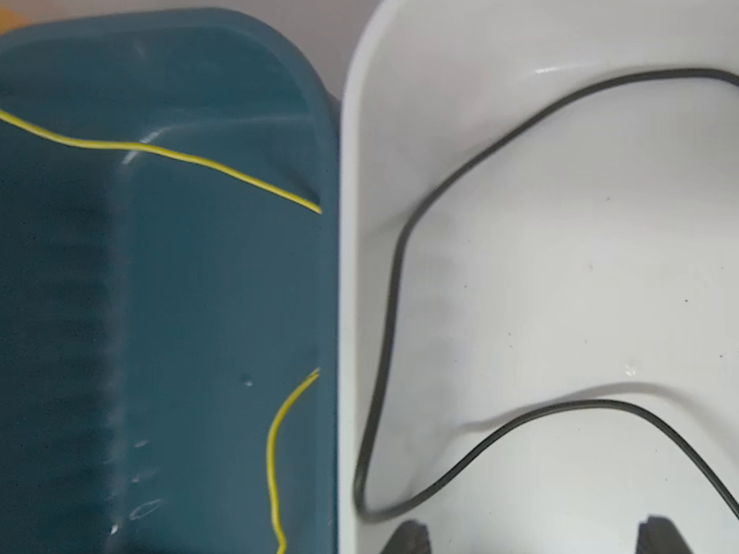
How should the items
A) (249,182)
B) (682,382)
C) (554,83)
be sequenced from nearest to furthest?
(682,382), (554,83), (249,182)

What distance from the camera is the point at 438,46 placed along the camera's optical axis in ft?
0.57

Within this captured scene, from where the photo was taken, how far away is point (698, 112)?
16.2 centimetres

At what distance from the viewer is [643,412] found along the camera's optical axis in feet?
0.56

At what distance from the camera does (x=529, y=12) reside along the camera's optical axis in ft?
0.53

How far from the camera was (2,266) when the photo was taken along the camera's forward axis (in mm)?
257

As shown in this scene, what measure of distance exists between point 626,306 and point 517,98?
85mm

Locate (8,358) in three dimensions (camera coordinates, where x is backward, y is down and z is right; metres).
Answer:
(-0.259, 0.029, -0.137)

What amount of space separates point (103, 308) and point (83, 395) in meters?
0.04

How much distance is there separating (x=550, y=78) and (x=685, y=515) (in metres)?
0.15

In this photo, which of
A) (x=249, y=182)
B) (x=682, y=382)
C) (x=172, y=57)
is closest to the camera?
(x=682, y=382)

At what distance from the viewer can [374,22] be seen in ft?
0.51

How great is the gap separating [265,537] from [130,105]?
0.607 ft

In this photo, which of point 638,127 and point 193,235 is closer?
point 638,127

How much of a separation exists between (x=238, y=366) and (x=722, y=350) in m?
0.20

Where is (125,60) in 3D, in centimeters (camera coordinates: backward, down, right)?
(-22.6, -7.7, -8.7)

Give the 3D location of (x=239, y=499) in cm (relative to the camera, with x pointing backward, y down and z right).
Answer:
(-26.3, 9.2, -5.3)

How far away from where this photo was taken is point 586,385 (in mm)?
182

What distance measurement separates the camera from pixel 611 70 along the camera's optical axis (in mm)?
173

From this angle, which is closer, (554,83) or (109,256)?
(554,83)

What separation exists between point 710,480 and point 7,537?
271 millimetres

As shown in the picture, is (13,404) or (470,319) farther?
(13,404)

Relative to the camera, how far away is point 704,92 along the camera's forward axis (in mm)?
161
